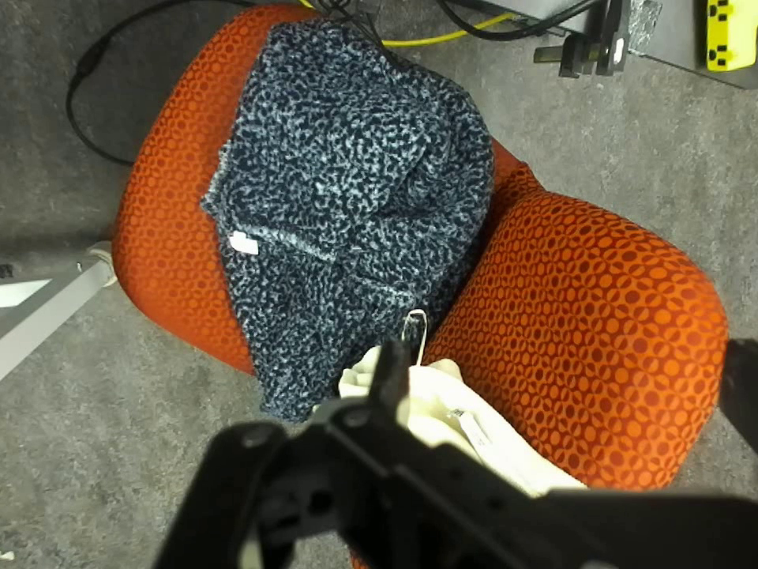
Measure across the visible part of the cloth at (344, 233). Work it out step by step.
Real span: about 35.9 cm
Endpoints: (211, 184), (464, 278)
Span in the image = sqrt((464 - 211)^2 + (278 - 184)^2) = 270 px
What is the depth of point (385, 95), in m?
0.68
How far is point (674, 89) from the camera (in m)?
1.35
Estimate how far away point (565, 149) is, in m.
1.36
